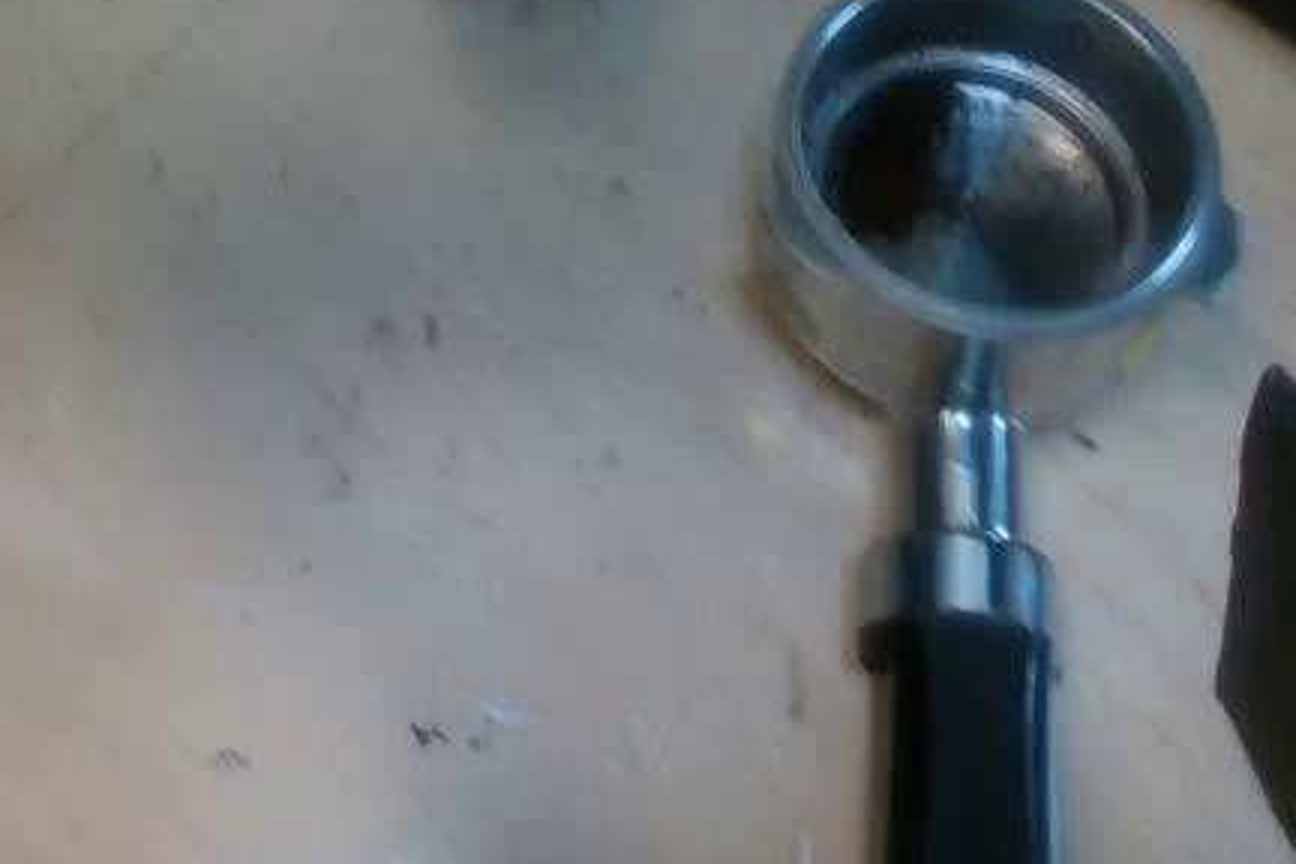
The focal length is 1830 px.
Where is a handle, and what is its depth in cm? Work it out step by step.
Pixel: (967, 673)
Endpoints: (892, 742), (1051, 737)
Size in the image = sqrt((1051 - 892)^2 + (742 - 737)^2) = 159 px
Physical size: about 2.0 cm
Distance = focal length * physical size / size in the image = 1830 * 2.0 / 159 = 23.0 cm
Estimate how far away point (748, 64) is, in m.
0.293
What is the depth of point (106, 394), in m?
0.262
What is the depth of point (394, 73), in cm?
28.7
